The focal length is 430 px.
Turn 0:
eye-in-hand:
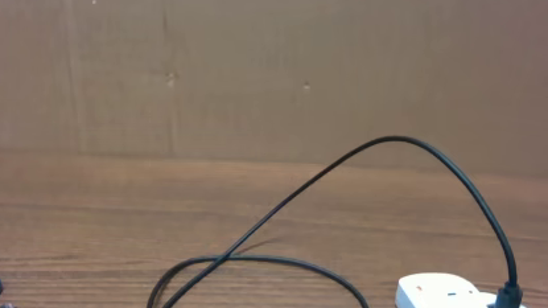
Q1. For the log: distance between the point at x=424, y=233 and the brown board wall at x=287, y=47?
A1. 29.2 centimetres

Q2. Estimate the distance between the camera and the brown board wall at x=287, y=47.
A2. 58.1 centimetres

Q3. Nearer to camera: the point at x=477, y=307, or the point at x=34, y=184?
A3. the point at x=477, y=307

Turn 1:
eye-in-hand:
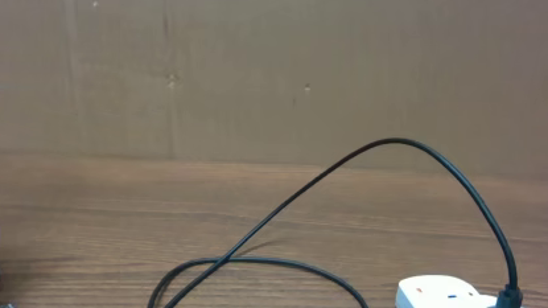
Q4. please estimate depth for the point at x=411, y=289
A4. 34.6 centimetres

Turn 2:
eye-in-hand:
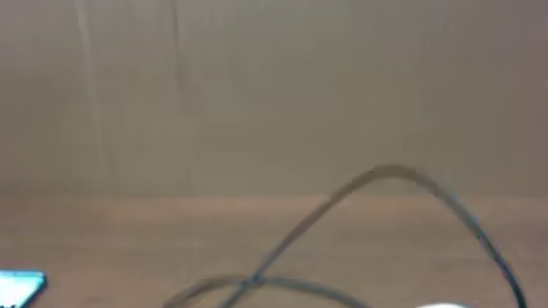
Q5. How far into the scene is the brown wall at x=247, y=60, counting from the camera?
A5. 59.0 centimetres

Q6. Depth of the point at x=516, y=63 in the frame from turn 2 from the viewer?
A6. 56.9 centimetres

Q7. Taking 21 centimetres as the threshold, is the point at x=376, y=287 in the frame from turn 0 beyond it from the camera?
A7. yes

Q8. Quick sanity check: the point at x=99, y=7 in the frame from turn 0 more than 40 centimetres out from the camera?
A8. yes

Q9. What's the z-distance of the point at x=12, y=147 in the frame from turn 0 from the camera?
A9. 65.2 centimetres

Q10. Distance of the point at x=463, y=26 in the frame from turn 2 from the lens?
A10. 55.9 centimetres

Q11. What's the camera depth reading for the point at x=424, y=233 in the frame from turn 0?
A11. 47.2 centimetres

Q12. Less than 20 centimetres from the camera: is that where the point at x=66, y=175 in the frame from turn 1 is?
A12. no

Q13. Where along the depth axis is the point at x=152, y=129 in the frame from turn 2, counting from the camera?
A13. 63.0 centimetres

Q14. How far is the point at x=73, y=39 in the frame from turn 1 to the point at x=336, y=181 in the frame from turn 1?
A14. 41.5 centimetres

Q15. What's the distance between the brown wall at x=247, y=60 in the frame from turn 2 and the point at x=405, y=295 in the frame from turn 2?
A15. 35.6 centimetres

